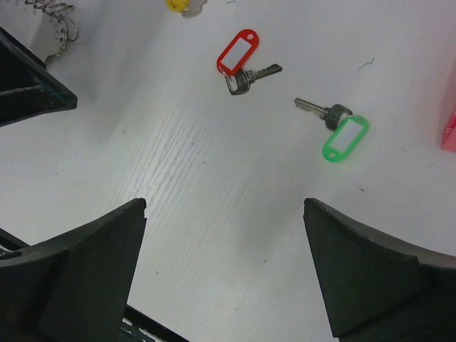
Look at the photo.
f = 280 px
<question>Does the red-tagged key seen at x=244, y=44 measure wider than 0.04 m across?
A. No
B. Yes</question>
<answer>A</answer>
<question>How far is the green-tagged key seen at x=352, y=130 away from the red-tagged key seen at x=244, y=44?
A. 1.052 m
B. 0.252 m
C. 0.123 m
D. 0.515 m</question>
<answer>C</answer>
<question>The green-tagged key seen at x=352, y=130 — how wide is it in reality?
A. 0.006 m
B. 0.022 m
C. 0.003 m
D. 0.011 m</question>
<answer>B</answer>
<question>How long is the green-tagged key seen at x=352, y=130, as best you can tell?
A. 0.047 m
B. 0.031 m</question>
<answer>A</answer>
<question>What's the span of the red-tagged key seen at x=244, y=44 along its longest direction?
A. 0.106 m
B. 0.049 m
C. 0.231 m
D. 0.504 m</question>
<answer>B</answer>
